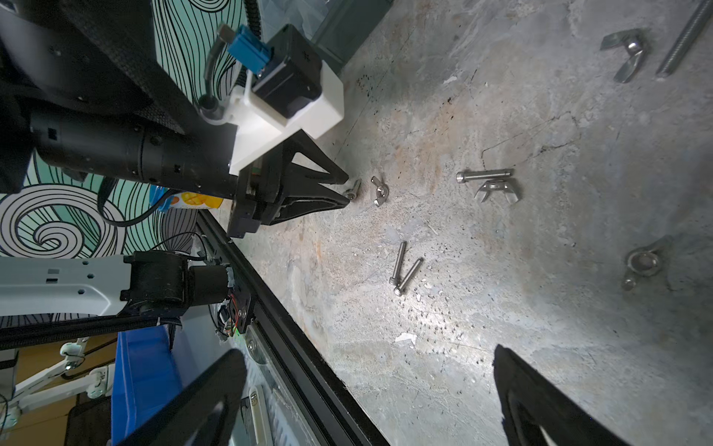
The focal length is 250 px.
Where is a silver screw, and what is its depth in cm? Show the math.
Pixel: (414, 268)
Edge pixels: (395, 294), (420, 257)
Size in the image = √((420 − 395)² + (294 − 257)²) = 45 px
Physical size ≈ 3.6 cm
Depth = focal length × physical size ÷ size in the image = 250 × 3.6 ÷ 45 = 20.0 cm
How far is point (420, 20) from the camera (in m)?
0.235
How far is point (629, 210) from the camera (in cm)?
13.1
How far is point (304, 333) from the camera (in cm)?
31.4
